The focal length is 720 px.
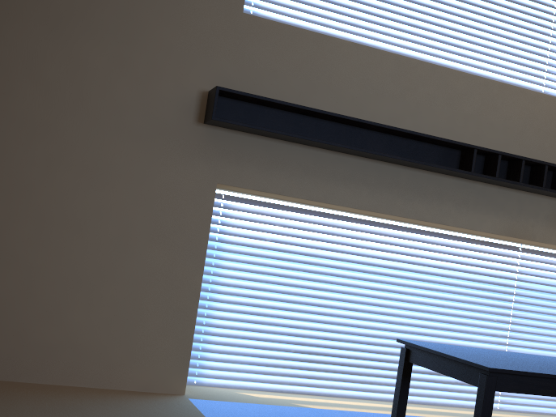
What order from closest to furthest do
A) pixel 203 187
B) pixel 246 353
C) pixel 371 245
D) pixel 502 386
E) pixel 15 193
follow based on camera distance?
pixel 502 386
pixel 15 193
pixel 203 187
pixel 246 353
pixel 371 245

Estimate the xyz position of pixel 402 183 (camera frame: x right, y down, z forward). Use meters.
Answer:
(0.90, -0.18, 5.18)

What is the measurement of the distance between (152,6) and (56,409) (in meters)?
2.51

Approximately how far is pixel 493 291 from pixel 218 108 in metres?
2.77

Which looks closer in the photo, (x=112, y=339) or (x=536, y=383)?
(x=536, y=383)

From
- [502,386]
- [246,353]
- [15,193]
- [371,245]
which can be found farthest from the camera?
[371,245]

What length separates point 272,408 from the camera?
15.1 feet

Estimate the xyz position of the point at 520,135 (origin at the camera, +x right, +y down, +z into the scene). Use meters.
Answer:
(1.86, -0.56, 5.53)

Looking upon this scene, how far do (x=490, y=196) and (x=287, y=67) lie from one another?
1.85m

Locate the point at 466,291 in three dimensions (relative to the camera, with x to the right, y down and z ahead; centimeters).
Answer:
(152, 67, 579)

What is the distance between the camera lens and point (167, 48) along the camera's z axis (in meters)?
4.62

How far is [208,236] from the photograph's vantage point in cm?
469

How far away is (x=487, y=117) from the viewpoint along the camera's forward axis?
543cm

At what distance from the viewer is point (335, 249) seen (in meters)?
5.38

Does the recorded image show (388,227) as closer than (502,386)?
No

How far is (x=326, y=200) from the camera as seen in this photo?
498 cm

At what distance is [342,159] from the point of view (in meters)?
5.02

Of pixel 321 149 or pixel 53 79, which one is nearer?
pixel 53 79

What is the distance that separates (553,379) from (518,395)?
2.52 meters

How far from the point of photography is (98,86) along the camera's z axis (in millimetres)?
4467

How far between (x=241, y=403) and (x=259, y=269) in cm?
101

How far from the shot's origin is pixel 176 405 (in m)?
4.28

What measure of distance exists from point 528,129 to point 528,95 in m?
0.25
